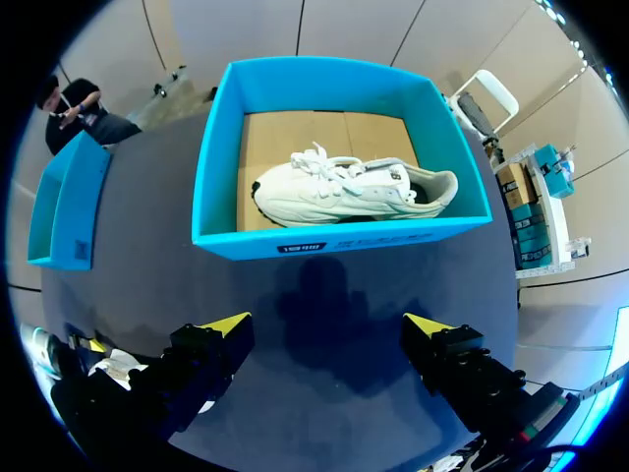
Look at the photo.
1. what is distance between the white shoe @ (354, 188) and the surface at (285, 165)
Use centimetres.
about 10.7cm
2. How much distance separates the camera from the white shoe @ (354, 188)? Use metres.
about 0.234m
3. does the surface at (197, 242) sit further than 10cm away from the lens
yes
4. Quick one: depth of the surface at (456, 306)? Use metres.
about 0.345m
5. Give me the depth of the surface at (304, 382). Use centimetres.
about 27.8cm
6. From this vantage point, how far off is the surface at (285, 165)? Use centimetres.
about 27.2cm
